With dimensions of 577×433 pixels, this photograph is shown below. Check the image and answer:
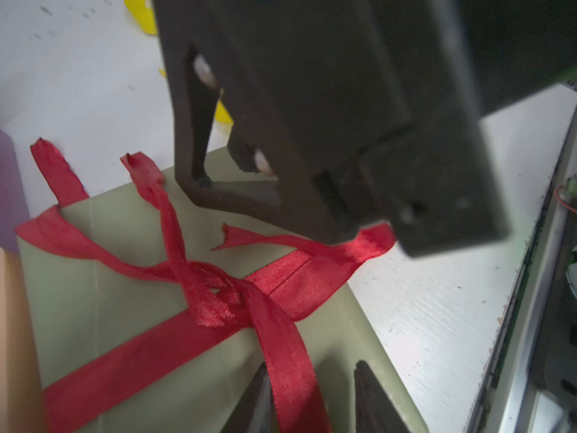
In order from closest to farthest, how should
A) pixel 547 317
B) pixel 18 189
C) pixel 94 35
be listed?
pixel 547 317 → pixel 18 189 → pixel 94 35

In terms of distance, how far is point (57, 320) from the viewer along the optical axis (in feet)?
0.36

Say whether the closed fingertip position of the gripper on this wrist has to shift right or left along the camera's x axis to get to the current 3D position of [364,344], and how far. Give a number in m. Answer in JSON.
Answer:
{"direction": "right", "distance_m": 0.034}

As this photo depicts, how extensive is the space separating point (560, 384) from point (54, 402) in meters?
0.28

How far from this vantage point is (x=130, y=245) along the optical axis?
124 mm

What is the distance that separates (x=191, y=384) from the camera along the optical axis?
0.327ft

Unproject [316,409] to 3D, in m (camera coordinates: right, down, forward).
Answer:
(0.010, 0.067, 0.087)

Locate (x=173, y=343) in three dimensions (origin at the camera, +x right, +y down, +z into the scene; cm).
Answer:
(-5.0, 5.2, 10.5)

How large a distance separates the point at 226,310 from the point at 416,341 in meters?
0.14

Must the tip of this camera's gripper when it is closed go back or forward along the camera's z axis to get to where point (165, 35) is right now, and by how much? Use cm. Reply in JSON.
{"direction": "back", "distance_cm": 3.3}

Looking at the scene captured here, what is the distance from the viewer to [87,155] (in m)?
0.21

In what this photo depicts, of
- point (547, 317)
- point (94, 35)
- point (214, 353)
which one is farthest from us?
point (94, 35)

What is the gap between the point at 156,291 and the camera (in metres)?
0.12

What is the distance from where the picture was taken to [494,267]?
0.616 feet

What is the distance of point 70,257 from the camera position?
121 mm

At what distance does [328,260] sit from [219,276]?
55mm

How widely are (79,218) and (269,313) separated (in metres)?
0.12

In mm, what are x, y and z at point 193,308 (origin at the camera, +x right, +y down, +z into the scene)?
(-42, 39, 108)

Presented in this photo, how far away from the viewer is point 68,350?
106 millimetres

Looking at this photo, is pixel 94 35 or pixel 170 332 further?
pixel 94 35

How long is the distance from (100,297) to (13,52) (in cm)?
30.8

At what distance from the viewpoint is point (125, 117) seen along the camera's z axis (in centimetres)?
23.3

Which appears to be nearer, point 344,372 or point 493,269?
point 344,372

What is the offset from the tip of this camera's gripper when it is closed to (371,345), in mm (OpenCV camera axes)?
(37, 3, 19)

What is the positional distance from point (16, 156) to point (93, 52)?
130mm

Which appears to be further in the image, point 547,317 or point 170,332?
point 547,317

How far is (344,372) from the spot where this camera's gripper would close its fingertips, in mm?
29
